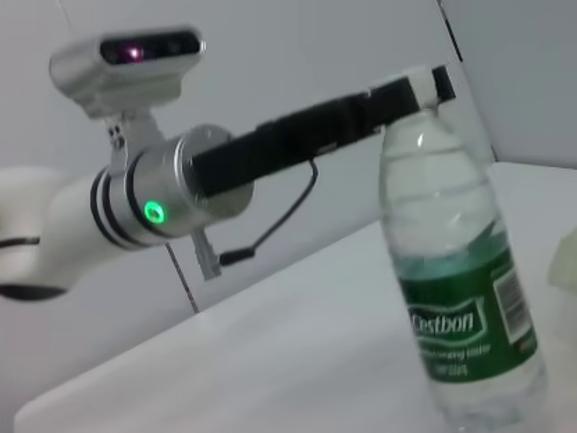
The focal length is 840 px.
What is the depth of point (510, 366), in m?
0.423
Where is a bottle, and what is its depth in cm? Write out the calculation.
Position in the image: (442, 223)
Endpoints: (401, 287), (511, 255)
Span in pixels = sqrt((511 - 401)^2 + (287 - 255)^2) = 115 px
Real span: about 5.8 cm
Distance = focal length * real span / span in pixels = 840 * 5.8 / 115 = 42.4 cm
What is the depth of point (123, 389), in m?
0.785
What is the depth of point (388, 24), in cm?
100.2
